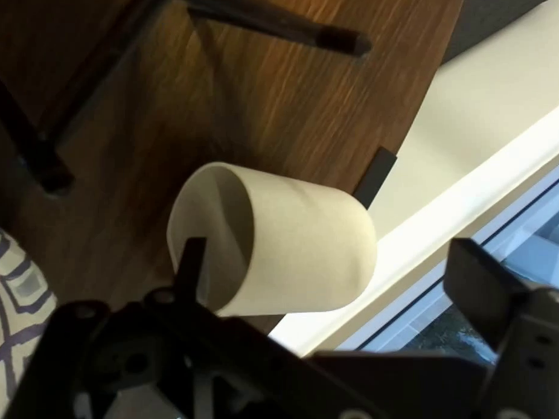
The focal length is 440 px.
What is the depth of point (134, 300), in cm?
26.8
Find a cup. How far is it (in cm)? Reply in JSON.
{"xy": [285, 227], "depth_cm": 21.6}
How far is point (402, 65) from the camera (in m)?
0.314
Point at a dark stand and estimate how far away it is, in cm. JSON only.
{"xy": [218, 3], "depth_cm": 12.5}
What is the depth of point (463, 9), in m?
1.038
